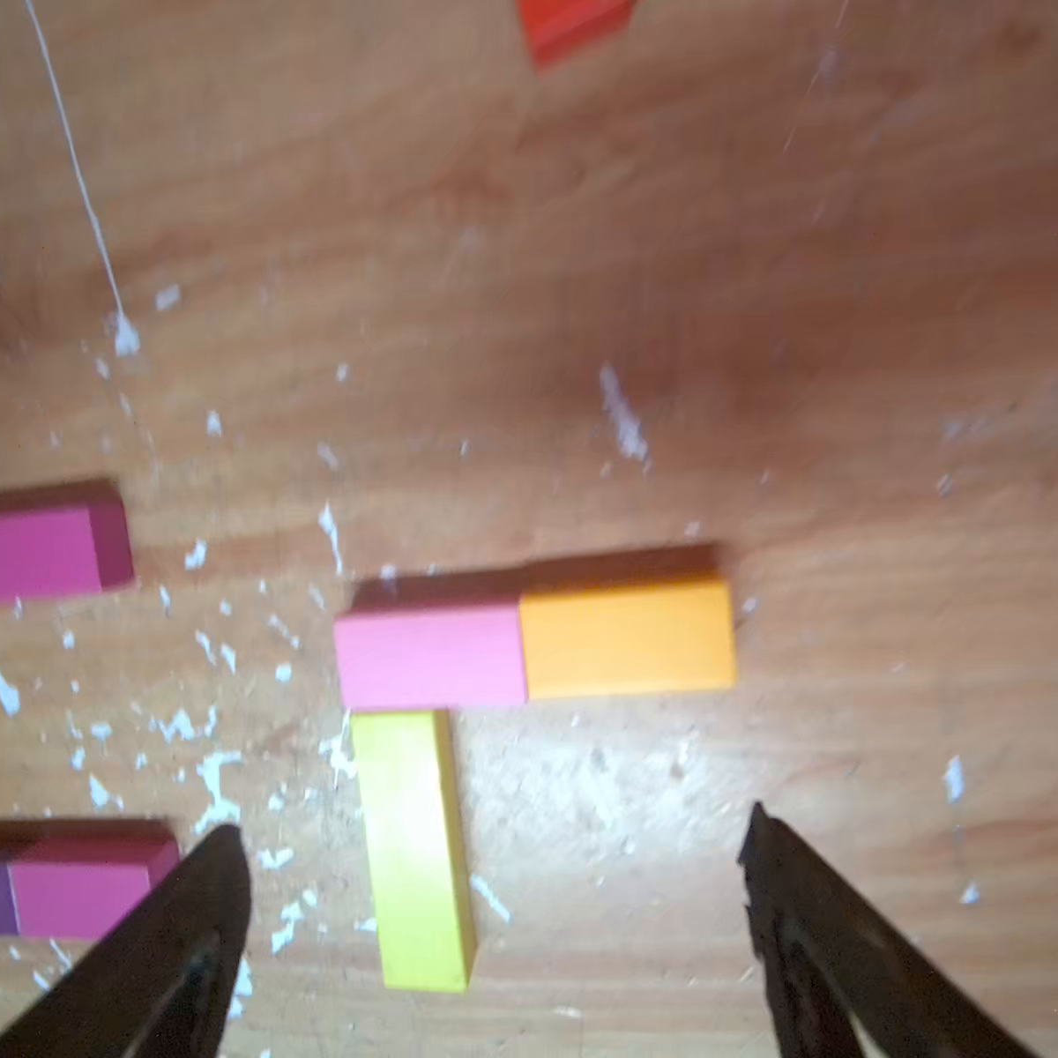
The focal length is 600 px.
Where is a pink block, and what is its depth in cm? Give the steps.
Location: (429, 655)
Endpoints: (339, 664), (521, 652)
Span in the image = √((521 - 339)² + (664 - 652)²) = 182 px
Actual span ≈ 5.9 cm
Depth = focal length × actual span / span in the image = 600 × 5.9 / 182 = 19.5 cm
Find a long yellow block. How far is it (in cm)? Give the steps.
Location: (635, 637)
Endpoints: (523, 648), (732, 632)
Span in the image = √((732 - 523)² + (648 - 632)²) = 210 px
Actual span ≈ 6.1 cm
Depth = focal length × actual span / span in the image = 600 × 6.1 / 210 = 17.4 cm
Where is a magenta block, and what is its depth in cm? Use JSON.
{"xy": [53, 553], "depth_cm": 20.7}
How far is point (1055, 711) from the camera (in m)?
0.17
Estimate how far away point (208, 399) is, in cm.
21.0
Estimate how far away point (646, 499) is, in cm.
18.7
